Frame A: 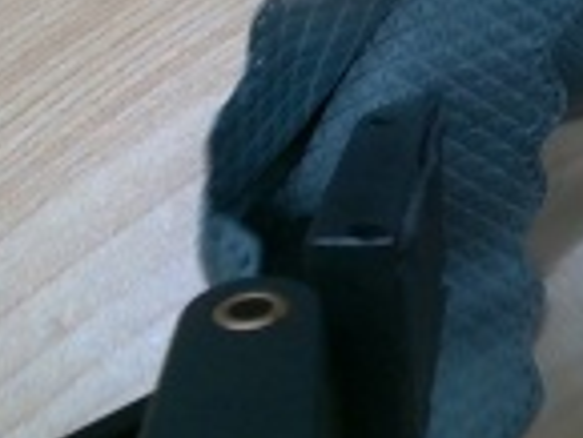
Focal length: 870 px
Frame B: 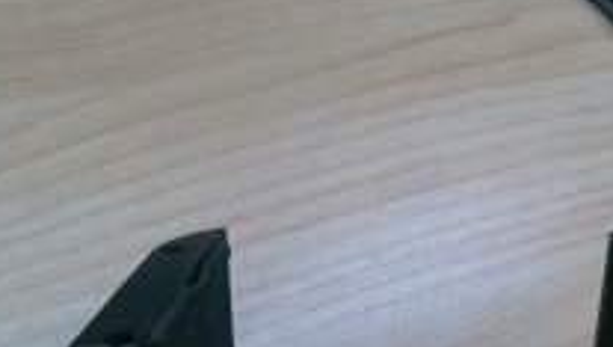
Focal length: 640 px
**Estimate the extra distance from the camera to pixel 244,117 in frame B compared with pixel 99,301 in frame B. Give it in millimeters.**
About 38mm

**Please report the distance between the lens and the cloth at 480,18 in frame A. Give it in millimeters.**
About 84mm

